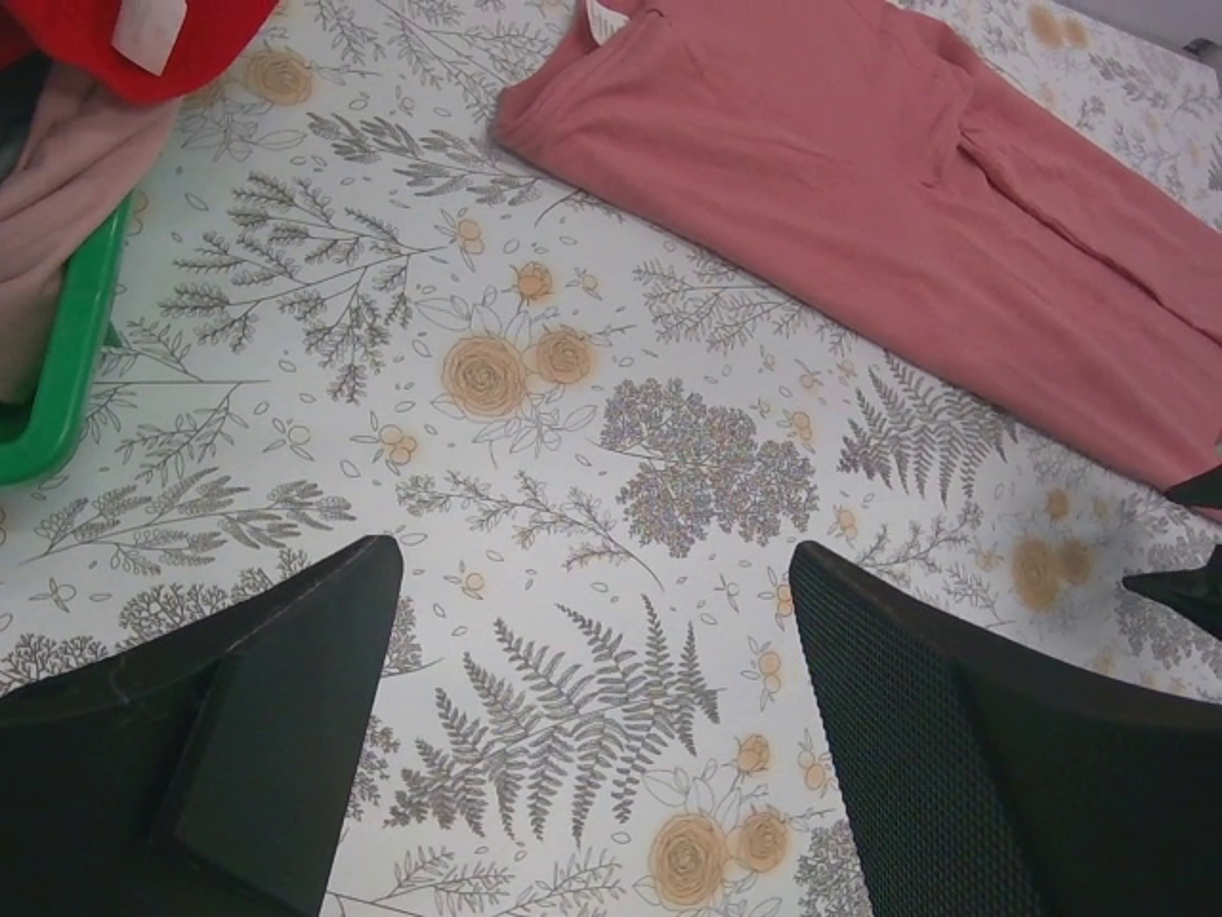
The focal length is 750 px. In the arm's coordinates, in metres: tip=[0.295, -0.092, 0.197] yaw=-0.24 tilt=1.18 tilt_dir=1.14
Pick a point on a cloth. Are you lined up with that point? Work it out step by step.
Cloth: pixel (833, 144)
Going straight down, the gripper lands at: (405, 610)
Gap right in the picture ≈ 0.233 m
Gap up in the picture ≈ 0.288 m
Picture right, in the arm's axes = (cos(yaw), sin(yaw)) = (cos(-0.24), sin(-0.24)) = (0.971, -0.238)
Picture up, in the arm's axes = (-sin(yaw), cos(yaw)) = (0.238, 0.971)
Move = gap right * picture right + gap up * picture up = 0.233 * (0.971, -0.238) + 0.288 * (0.238, 0.971) = (0.295, 0.224) m
New position = tip + move = (0.295, -0.092) + (0.295, 0.224) = (0.590, 0.132) m
Length of the move = sqrt(0.295^2 + 0.224^2) = 0.370 m
Lined up (within 0.02 m)? 0.370 >= 0.02, so no
